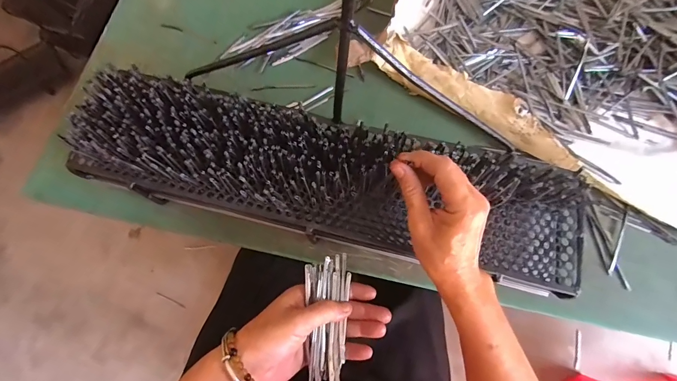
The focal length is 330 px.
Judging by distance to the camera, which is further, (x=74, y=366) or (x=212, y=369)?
(x=74, y=366)

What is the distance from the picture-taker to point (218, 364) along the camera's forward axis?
11.01 inches

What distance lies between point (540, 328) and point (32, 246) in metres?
1.605

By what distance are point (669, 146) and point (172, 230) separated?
29.15 inches

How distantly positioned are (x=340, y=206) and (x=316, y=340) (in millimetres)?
141

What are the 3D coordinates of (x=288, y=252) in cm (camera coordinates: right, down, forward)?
(-6.9, 8.5, 45.6)

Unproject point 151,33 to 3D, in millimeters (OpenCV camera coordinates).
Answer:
(-307, -256, 541)

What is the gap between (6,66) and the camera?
112.1cm

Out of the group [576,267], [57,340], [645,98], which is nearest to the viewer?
[576,267]

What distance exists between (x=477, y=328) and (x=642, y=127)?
1.516 feet

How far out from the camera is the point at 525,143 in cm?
46.5

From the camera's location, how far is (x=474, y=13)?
0.550m

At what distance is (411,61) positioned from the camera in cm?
50.4

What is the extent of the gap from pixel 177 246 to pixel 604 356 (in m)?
1.327

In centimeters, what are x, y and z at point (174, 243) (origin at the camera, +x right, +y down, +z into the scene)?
(-51.0, 16.5, 102.9)

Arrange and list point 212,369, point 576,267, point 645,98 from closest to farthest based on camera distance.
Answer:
point 212,369, point 576,267, point 645,98

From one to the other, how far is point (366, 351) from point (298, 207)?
0.547 ft

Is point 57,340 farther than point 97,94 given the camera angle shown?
Yes

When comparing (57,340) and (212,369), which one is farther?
(57,340)

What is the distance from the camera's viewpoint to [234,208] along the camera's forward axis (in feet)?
1.263

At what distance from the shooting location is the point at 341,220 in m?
0.377

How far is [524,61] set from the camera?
52.5cm

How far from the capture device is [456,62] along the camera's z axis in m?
0.518
